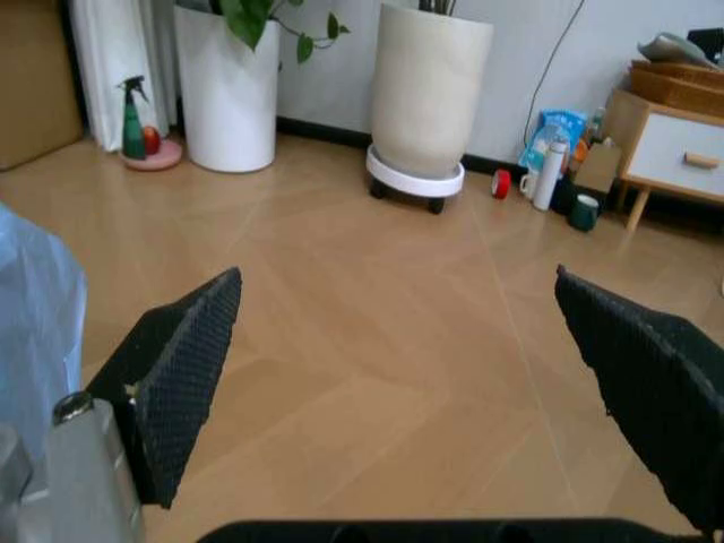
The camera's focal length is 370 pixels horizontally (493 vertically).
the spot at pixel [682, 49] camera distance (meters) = 1.39
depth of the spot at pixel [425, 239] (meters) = 1.28
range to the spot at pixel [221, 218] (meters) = 1.17
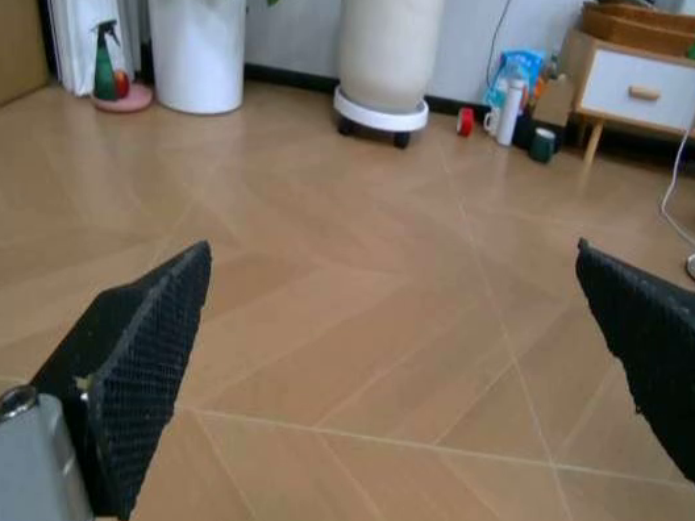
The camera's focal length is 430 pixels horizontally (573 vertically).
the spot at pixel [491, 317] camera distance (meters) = 1.01
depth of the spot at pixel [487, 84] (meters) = 2.08
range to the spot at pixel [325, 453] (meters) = 0.70
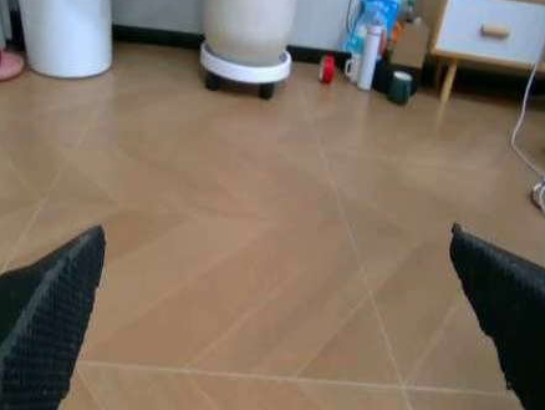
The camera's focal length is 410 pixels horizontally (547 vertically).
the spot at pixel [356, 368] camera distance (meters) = 0.79
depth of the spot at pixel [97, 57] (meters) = 1.67
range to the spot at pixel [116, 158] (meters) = 1.21
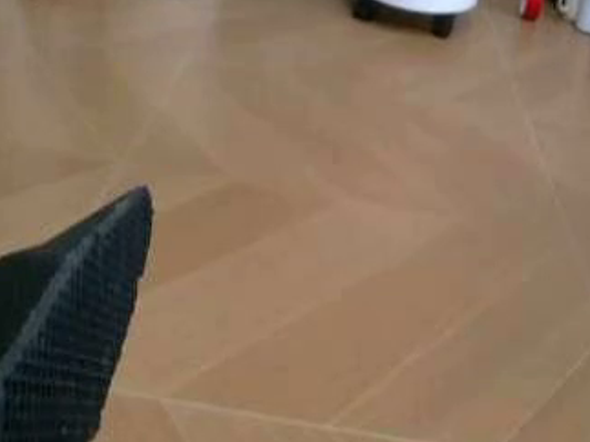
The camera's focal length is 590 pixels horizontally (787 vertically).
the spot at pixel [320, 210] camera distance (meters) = 1.03
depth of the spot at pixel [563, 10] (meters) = 1.89
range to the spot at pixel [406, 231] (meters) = 1.01
